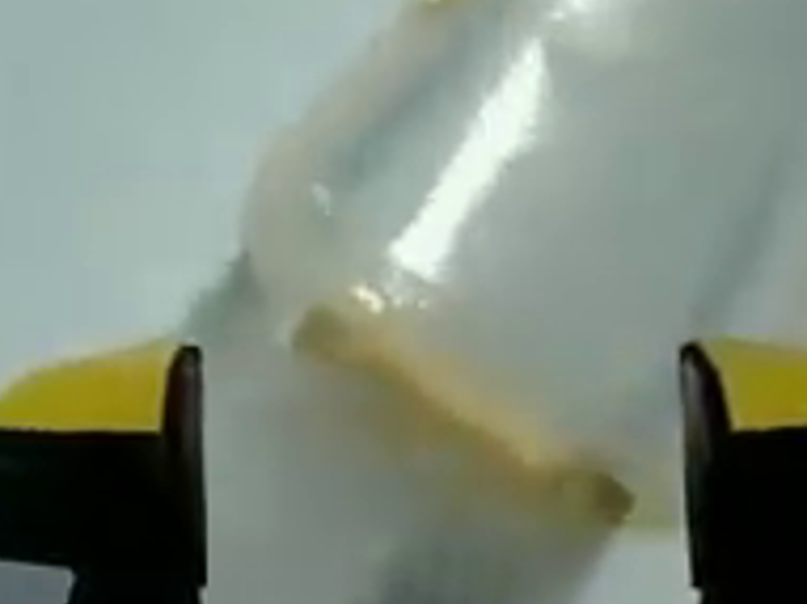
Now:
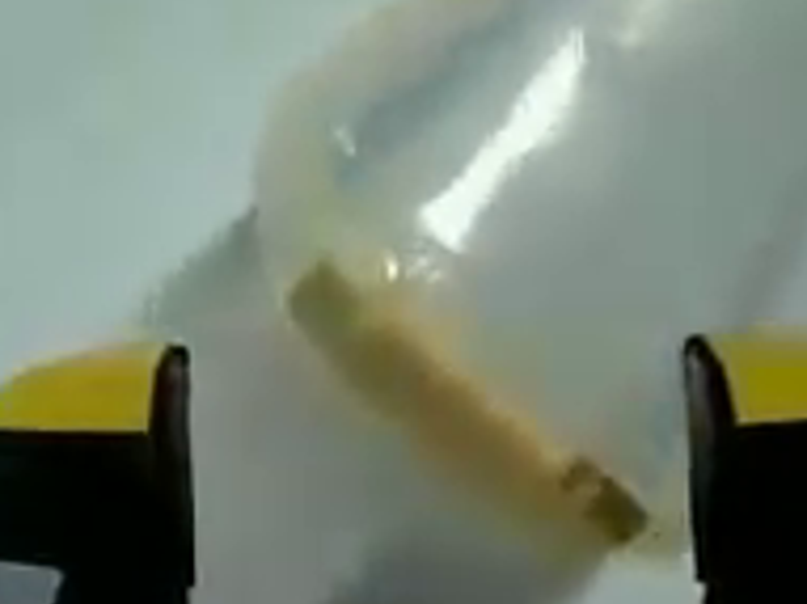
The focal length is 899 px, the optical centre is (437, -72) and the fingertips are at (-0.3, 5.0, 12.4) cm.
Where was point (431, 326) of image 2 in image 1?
[420, 351]
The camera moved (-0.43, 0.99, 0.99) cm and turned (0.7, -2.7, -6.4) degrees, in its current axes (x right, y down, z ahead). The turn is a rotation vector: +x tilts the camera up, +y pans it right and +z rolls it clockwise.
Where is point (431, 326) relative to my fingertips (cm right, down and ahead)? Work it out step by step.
Same point in image 1: (420, 351)
Lens distortion: too large to triangulate
Depth by eye ≈ 12.9 cm
Right of the camera ≈ -0.1 cm
Down from the camera ≈ 6.1 cm
From the fingertips = (right, down, depth) − fingertips = (-0.1, 6.1, 12.9) − (-0.3, 5.0, 12.4) = (0.2, 1.1, 0.5) cm
Is that point where the fingertips would close? maybe
